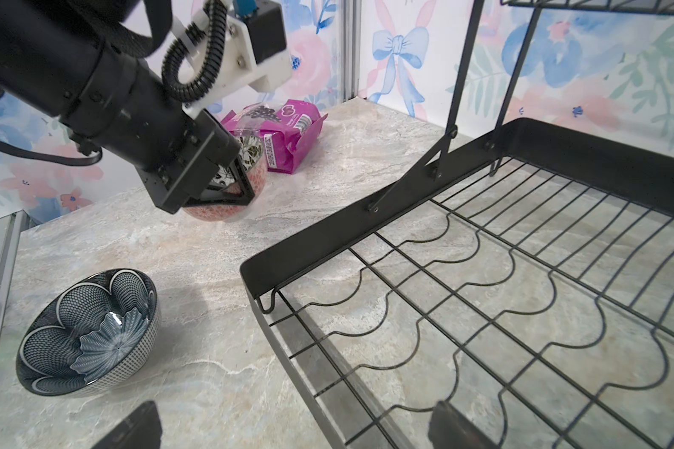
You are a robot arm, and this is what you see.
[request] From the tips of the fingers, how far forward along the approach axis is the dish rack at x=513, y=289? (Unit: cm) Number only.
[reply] 16.8
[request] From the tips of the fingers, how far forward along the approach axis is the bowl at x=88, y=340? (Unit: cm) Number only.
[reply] 15.7
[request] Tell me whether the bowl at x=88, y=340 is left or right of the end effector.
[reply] left
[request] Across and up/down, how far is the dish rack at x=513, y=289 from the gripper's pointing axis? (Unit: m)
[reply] 0.202 to the right, then 0.060 down
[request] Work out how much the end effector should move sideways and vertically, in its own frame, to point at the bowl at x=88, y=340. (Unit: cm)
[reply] 21.3 to the left, then 11.3 down
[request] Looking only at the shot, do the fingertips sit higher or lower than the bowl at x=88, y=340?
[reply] lower
